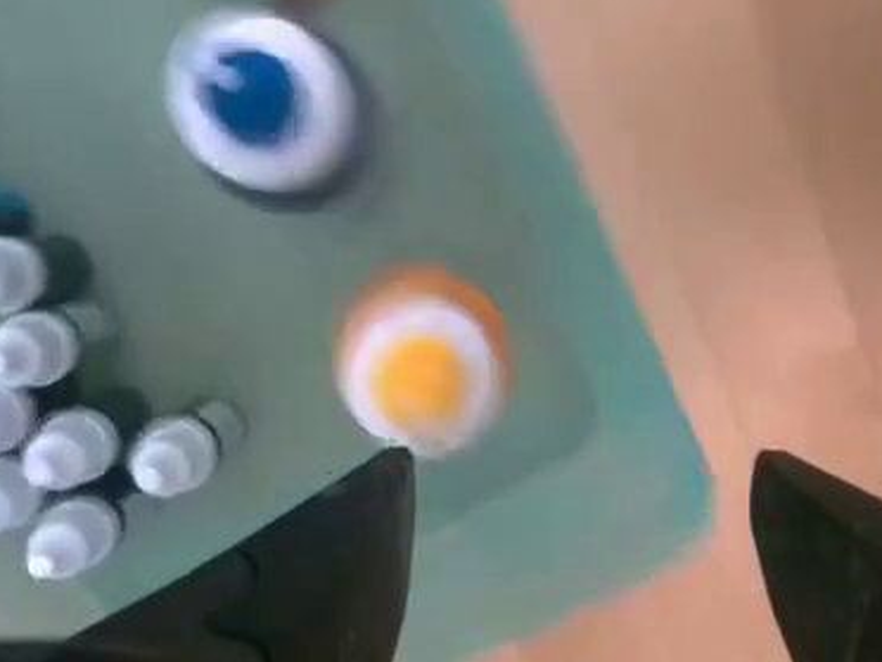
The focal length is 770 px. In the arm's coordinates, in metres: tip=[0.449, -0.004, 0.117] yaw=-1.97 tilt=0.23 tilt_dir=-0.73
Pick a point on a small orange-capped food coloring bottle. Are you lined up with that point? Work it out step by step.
Small orange-capped food coloring bottle: pixel (420, 368)
Spot straight below the gripper: (521, 371)
Error right in the picture ≈ -0.025 m
Error up in the picture ≈ 0.016 m
Picture right, in the arm's axes = (cos(yaw), sin(yaw)) = (cos(-1.97), sin(-1.97)) = (-0.389, -0.921)
Picture up, in the arm's axes = (-sin(yaw), cos(yaw)) = (0.921, -0.389)
Move = error right × picture right + error up × picture up = -0.025 × (-0.389, -0.921) + 0.016 × (0.921, -0.389) = (0.024, 0.017) m
Goal = tip + move = (0.449, -0.004) + (0.024, 0.017) = (0.473, 0.013) m
Length of the move = √(0.024² + 0.017²) = 0.029 m
Lined up (within 0.02 m)? 0.029 ≥ 0.02, so no
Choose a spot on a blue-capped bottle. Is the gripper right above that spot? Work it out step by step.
Blue-capped bottle: pixel (257, 93)
Spot straight below the gripper: (521, 371)
Error right in the picture ≈ -0.050 m
Error up in the picture ≈ 0.059 m
Picture right, in the arm's axes = (cos(yaw), sin(yaw)) = (cos(-1.97), sin(-1.97)) = (-0.389, -0.921)
Picture up, in the arm's axes = (-sin(yaw), cos(yaw)) = (0.921, -0.389)
Move = error right × picture right + error up × picture up = -0.050 × (-0.389, -0.921) + 0.059 × (0.921, -0.389) = (0.074, 0.023) m
Goal = tip + move = (0.449, -0.004) + (0.074, 0.023) = (0.523, 0.019) m
Length of the move = √(0.074² + 0.023²) = 0.077 m
Lined up (within 0.02 m)? 0.077 ≥ 0.02, so no
